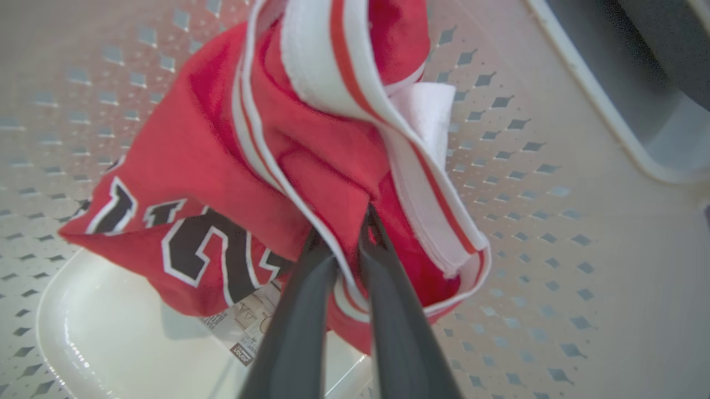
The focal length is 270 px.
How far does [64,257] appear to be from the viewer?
144 millimetres

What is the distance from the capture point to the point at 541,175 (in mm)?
117

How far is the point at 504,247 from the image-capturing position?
15.2 cm

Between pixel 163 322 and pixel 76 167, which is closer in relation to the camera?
pixel 76 167

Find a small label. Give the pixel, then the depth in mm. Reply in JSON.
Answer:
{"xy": [244, 326], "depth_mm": 176}

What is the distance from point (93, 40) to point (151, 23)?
0.056 feet

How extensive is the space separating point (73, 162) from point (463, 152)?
17.7 cm

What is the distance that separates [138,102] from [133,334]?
5.70 inches

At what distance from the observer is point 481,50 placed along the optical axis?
0.103 meters

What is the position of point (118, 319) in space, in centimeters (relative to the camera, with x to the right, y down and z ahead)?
(-14.4, 7.9, 16.1)

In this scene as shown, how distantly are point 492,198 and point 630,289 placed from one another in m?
0.066

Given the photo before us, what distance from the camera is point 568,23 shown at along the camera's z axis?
0.898 ft

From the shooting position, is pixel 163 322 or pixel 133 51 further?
pixel 163 322

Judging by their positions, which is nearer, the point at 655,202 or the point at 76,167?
the point at 655,202

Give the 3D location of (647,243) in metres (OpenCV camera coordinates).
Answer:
(0.107, 0.019, 0.094)

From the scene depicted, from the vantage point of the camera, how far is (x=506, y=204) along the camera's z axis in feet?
0.457

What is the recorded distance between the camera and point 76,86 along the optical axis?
3.29 inches

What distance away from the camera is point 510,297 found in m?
0.148

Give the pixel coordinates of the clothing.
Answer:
[233, 183]
